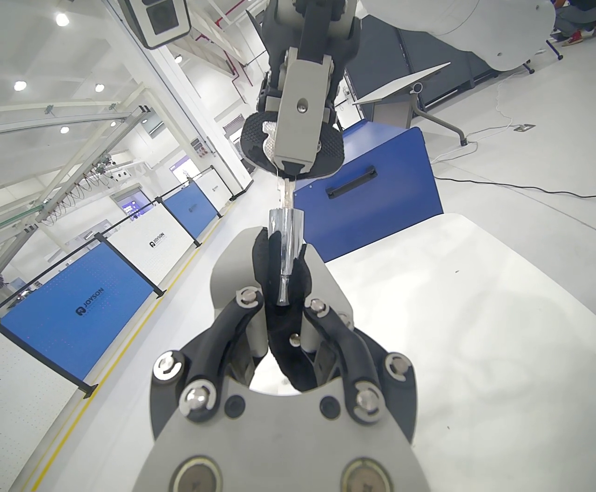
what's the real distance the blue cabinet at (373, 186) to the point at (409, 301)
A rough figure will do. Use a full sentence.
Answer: Going straight from the blue cabinet at (373, 186) to the point at (409, 301) covers 331 mm.
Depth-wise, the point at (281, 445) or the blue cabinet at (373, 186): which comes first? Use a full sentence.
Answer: Between the blue cabinet at (373, 186) and the point at (281, 445), the nearer to the camera turns out to be the point at (281, 445).
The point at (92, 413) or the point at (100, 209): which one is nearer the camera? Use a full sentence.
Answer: Of the two, the point at (92, 413) and the point at (100, 209), the one nearest the camera is the point at (92, 413).
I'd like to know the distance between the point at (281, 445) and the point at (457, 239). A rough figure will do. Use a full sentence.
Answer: The distance separating the point at (281, 445) and the point at (457, 239) is roughly 567 mm.
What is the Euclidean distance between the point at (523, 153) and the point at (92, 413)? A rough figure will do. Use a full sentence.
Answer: Taking depth into account, the point at (523, 153) and the point at (92, 413) are 4033 mm apart.
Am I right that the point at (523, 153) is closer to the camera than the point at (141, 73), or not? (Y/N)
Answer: Y.
